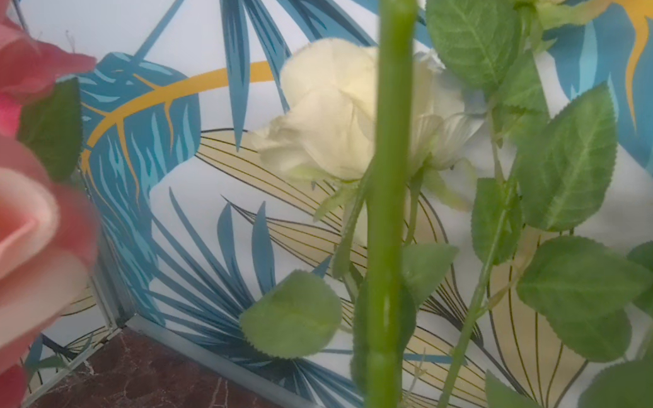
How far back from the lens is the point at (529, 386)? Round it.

roughly 35 cm

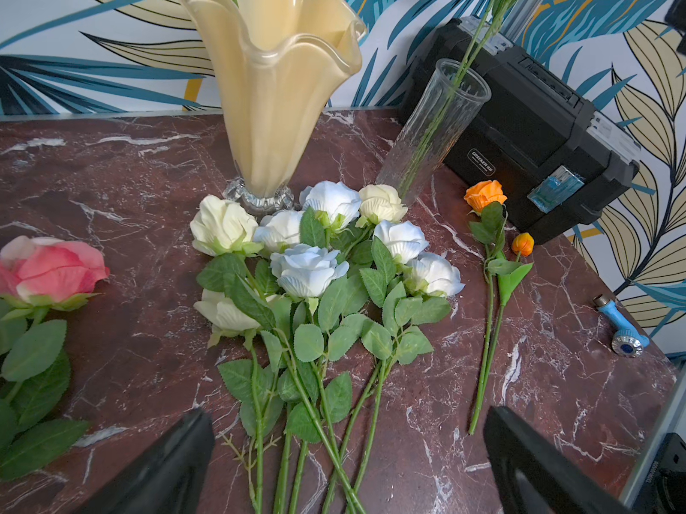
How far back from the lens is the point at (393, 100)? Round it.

roughly 69 cm

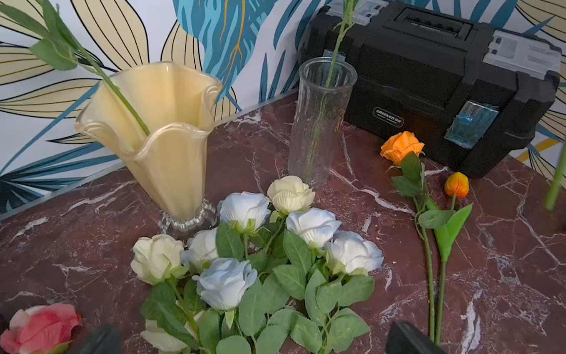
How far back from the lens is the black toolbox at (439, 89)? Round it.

roughly 50 cm

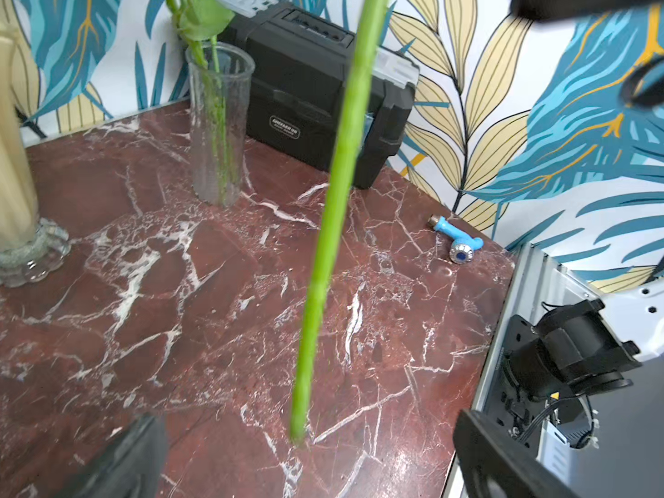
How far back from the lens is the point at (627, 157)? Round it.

roughly 54 cm

